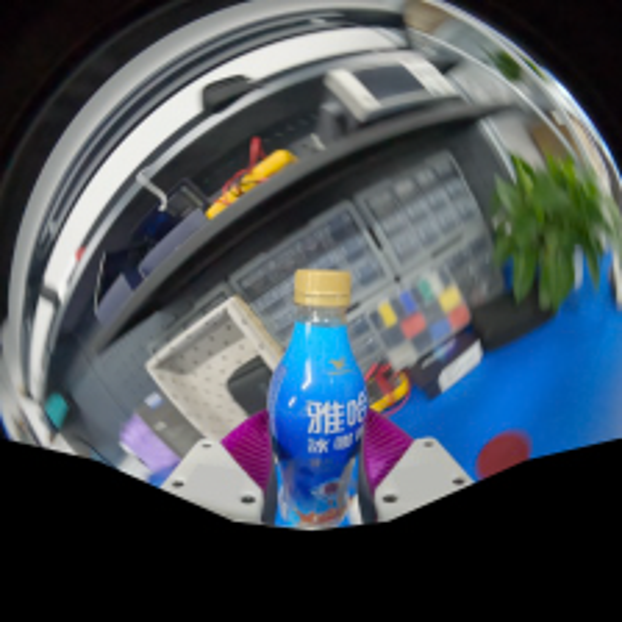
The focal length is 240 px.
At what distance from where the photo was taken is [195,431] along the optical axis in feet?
1.617

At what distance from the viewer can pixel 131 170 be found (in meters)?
0.465

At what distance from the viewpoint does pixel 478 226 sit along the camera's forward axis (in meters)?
0.447

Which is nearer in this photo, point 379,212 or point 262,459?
point 262,459

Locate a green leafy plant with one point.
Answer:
(551,223)

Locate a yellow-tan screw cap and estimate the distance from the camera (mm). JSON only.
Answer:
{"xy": [323, 284], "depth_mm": 103}

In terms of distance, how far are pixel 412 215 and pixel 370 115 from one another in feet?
0.778

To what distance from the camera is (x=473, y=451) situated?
248mm

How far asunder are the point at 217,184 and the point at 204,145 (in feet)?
0.513

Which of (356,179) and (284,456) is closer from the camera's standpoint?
(284,456)

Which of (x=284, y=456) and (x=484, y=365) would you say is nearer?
(x=284, y=456)

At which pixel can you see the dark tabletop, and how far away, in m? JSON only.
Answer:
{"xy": [126, 390], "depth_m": 0.707}

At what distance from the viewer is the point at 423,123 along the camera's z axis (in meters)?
0.265

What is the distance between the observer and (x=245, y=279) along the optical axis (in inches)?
17.97

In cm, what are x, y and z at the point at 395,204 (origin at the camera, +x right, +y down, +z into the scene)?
(16.5, -20.9, 43.0)

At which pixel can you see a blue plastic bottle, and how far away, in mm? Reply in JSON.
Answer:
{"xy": [317, 404], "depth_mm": 96}

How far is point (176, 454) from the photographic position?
475 millimetres

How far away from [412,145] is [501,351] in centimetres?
55.8

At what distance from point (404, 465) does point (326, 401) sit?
4.2 cm

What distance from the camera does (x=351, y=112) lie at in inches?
10.36

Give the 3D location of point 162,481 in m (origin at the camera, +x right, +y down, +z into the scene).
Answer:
(-0.394, 0.452, 0.409)
